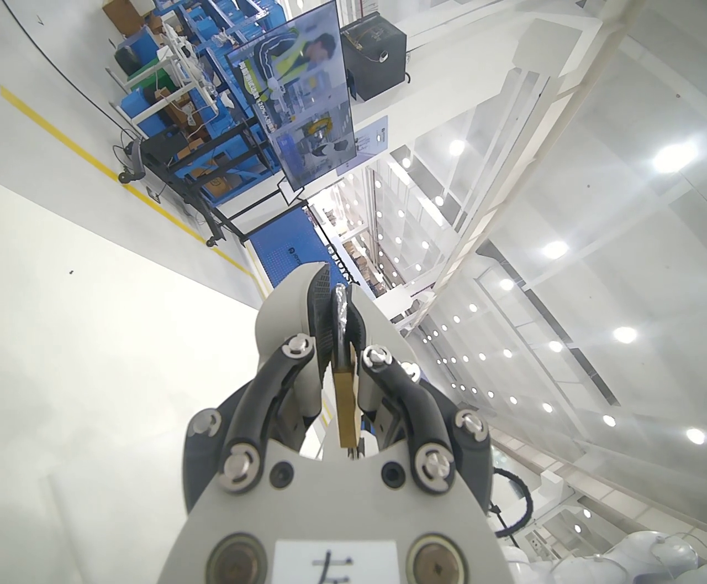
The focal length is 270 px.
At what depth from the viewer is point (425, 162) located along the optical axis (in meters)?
8.074

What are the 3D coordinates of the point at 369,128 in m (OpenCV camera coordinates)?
(0.328, -2.088, 3.321)

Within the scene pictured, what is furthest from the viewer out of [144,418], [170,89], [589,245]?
[589,245]

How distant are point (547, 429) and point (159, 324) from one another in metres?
10.767

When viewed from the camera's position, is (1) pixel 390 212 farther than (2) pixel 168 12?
Yes

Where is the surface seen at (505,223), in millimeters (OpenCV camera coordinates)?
(4724, -1988, 7586)

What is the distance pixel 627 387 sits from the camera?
6032mm

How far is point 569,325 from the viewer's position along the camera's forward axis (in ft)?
22.794

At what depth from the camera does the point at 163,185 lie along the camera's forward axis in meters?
2.248

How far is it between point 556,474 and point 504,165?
8.277 metres

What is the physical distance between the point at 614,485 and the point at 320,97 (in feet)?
34.937

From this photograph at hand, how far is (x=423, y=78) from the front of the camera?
3.141 meters

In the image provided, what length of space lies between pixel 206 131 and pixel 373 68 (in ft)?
6.354

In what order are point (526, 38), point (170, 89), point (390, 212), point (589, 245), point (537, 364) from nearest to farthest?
1. point (170, 89)
2. point (526, 38)
3. point (589, 245)
4. point (537, 364)
5. point (390, 212)

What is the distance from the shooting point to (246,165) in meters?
2.814

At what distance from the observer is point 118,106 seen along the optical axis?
2104 mm

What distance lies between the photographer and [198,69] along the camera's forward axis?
7.451ft

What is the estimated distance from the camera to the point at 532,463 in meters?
7.136

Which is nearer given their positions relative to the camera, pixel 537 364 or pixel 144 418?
pixel 144 418

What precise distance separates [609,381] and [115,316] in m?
9.692

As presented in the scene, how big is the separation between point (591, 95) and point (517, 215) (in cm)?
306.3

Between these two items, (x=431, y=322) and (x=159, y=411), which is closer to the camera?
(x=159, y=411)

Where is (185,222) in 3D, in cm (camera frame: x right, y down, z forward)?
(-140.4, -61.3, 230.0)
